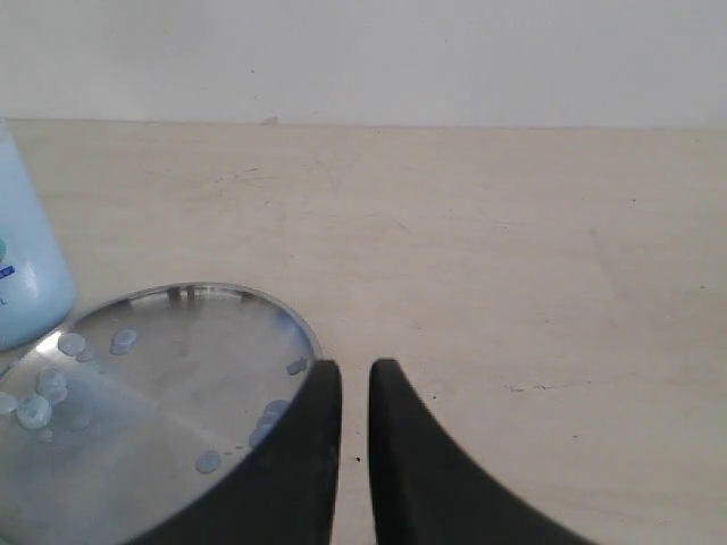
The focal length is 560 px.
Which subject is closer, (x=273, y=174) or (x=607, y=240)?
(x=607, y=240)

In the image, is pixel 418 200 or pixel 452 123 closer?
pixel 418 200

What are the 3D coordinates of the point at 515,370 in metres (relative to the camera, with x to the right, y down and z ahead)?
(0.097, 0.077, 0.354)

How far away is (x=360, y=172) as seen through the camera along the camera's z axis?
23.21 inches

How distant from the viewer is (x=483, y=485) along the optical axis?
7.3 cm

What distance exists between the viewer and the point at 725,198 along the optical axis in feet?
1.711

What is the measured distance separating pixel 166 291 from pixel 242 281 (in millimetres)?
60

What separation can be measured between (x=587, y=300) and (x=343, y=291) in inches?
7.04

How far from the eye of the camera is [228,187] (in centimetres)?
56.7

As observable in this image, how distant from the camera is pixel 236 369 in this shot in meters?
0.359

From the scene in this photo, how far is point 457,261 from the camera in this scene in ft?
1.487

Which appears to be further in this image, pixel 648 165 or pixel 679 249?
pixel 648 165

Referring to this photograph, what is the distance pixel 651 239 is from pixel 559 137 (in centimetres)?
21.1

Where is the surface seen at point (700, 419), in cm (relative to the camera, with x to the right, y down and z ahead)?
(19.1, 9.7, 32.0)

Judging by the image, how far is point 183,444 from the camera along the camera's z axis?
12.44 inches

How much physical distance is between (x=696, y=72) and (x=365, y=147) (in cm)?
36.6

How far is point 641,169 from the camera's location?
57.4 cm
